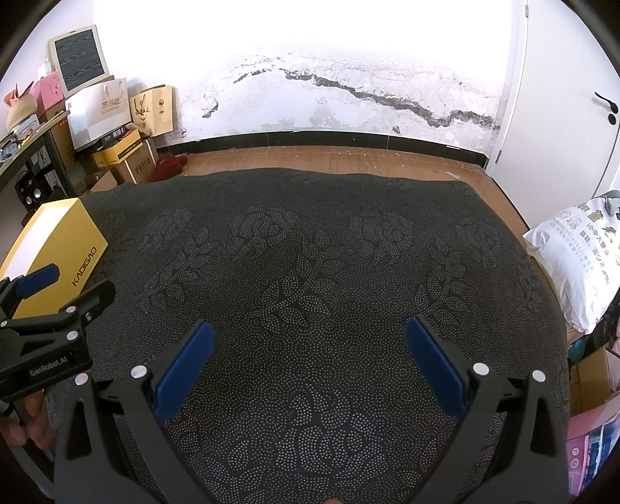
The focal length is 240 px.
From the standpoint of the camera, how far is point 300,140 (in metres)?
1.414

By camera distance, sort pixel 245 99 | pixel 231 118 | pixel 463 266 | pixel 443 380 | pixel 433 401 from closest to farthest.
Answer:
pixel 443 380
pixel 433 401
pixel 463 266
pixel 245 99
pixel 231 118

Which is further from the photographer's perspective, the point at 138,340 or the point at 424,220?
the point at 424,220

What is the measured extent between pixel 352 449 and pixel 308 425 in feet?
0.145

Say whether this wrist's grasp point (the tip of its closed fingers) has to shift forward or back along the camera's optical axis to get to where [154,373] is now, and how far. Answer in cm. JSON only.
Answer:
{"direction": "back", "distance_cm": 7.0}

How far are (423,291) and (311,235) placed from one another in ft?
0.499

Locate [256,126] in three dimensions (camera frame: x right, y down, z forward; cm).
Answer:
(-35.8, -82.4, 135.6)

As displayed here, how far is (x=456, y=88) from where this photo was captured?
1.007 m

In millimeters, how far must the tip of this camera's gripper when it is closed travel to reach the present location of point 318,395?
98

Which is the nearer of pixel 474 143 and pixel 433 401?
pixel 433 401

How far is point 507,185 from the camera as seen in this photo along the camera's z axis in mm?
1112

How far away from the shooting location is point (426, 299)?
237mm

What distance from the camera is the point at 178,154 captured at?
4.830ft

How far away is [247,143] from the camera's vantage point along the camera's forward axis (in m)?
1.437

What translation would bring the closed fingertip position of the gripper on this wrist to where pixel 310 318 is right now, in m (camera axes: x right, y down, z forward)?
(-0.002, 0.026, 0.099)

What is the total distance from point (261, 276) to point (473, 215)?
348mm

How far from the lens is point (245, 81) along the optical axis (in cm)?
111.5

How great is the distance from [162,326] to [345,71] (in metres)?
1.455

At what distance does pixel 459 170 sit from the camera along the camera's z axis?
130.1 cm

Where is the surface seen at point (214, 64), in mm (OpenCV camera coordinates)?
(-584, -1142, 1003)

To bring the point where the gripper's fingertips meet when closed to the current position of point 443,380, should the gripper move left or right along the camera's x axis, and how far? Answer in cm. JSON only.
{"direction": "right", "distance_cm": 4.6}

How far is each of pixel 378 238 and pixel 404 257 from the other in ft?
0.139

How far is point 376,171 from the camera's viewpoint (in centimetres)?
123.0

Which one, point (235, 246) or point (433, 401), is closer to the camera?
point (433, 401)

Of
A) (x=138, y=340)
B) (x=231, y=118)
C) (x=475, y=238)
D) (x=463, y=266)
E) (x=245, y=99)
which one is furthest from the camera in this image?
(x=231, y=118)

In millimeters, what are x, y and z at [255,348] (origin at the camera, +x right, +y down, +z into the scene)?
(-53, 89, 207)

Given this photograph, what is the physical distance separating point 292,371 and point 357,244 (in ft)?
0.550
